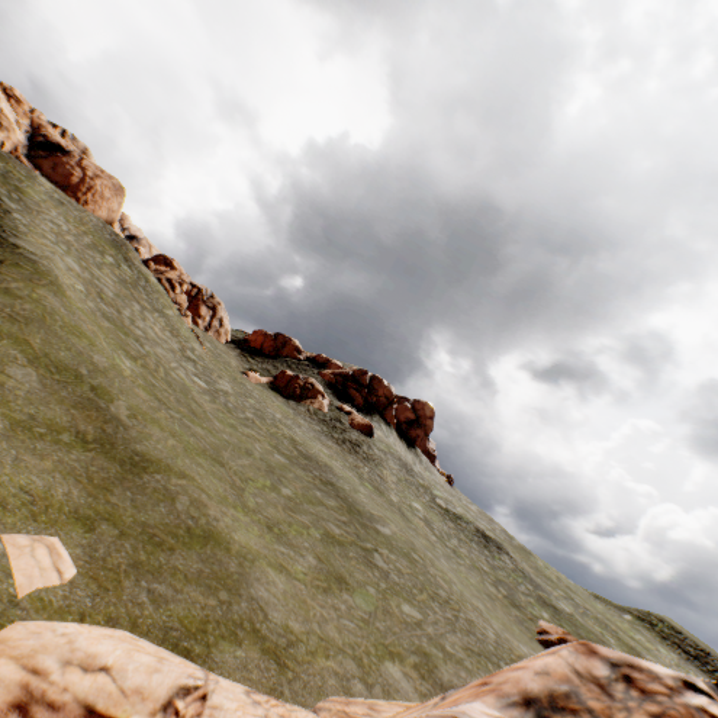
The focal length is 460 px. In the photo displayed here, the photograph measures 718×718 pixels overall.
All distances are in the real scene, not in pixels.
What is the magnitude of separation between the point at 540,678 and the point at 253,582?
790 centimetres

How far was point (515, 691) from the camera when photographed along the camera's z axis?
723cm

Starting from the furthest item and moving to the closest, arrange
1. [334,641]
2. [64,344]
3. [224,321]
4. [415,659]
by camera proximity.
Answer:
[224,321] → [64,344] → [415,659] → [334,641]

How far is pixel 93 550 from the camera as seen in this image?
10.4m

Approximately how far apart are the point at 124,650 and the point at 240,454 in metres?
15.3

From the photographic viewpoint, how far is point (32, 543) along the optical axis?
9173 mm

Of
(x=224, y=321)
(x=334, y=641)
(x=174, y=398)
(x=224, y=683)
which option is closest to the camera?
(x=224, y=683)

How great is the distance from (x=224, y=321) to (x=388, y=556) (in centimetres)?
4086

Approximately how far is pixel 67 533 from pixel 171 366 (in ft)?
60.6

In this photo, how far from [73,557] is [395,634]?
10.7 metres

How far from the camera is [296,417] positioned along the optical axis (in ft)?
140

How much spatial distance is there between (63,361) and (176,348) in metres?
17.2

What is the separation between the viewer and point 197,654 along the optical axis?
951 centimetres

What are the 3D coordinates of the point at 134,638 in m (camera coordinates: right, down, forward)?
(-4.21, 5.26, 8.81)

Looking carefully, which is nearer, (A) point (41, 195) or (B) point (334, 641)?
(B) point (334, 641)

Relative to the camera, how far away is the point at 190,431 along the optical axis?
20.4 m

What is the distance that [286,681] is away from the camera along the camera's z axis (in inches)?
409

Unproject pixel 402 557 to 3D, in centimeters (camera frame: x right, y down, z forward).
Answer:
(218, 991, 2319)

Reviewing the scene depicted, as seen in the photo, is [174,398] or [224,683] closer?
[224,683]

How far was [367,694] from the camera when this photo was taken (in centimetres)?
1191

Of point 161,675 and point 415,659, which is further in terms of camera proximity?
point 415,659

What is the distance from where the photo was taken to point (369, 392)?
5860cm

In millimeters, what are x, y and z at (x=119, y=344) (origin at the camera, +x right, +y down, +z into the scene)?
(-11614, -689, 22675)
